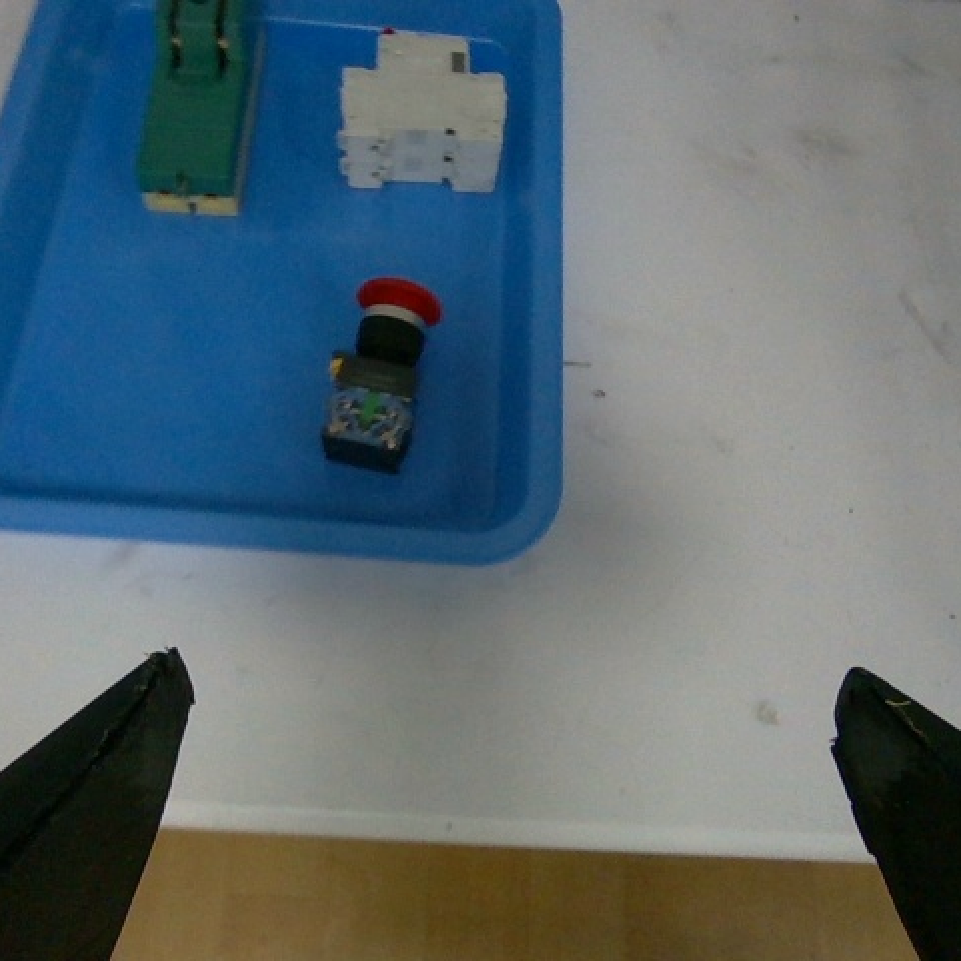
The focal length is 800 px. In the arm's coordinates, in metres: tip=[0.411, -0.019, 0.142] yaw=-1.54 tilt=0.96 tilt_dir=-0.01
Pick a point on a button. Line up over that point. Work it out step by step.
Button: at (379, 379)
Spot straight below the gripper: (401, 797)
Gap right in the image ≈ -0.016 m
Gap up in the image ≈ 0.158 m
Image right, in the arm's axes = (cos(yaw), sin(yaw)) = (cos(-1.54), sin(-1.54)) = (0.031, -1.000)
Image up, in the arm's axes = (-sin(yaw), cos(yaw)) = (1.000, 0.031)
Move = gap right × image right + gap up × image up = -0.016 × (0.031, -1.000) + 0.158 × (1.000, 0.031) = (0.158, 0.021) m
Goal = tip + move = (0.411, -0.019) + (0.158, 0.021) = (0.569, 0.002) m
Distance to move = √(0.158² + 0.021²) = 0.159 m
Lined up already (within 0.02 m)? 0.159 ≥ 0.02, so no
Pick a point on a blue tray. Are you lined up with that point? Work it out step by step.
Blue tray: at (51, 401)
Spot straight below the gripper: (401, 797)
Gap right in the image ≈ -0.160 m
Gap up in the image ≈ 0.160 m
Image right, in the arm's axes = (cos(yaw), sin(yaw)) = (cos(-1.54), sin(-1.54)) = (0.031, -1.000)
Image up, in the arm's axes = (-sin(yaw), cos(yaw)) = (1.000, 0.031)
Move = gap right × image right + gap up × image up = -0.160 × (0.031, -1.000) + 0.160 × (1.000, 0.031) = (0.155, 0.165) m
Goal = tip + move = (0.411, -0.019) + (0.155, 0.165) = (0.566, 0.146) m
Distance to move = √(0.155² + 0.165²) = 0.226 m
Lined up (within 0.02 m)? 0.226 ≥ 0.02, so no
